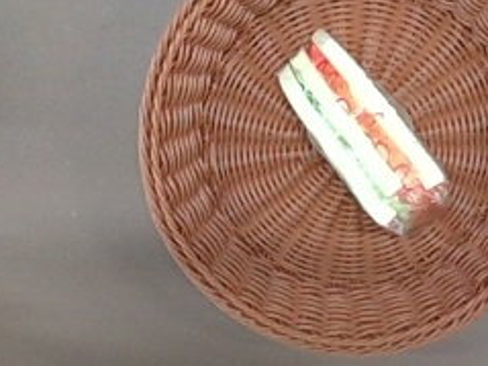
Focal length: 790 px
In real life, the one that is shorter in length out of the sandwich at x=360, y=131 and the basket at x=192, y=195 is the sandwich.
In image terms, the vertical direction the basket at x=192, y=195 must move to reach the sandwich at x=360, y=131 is up.
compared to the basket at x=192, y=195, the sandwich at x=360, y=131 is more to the right in this shot.
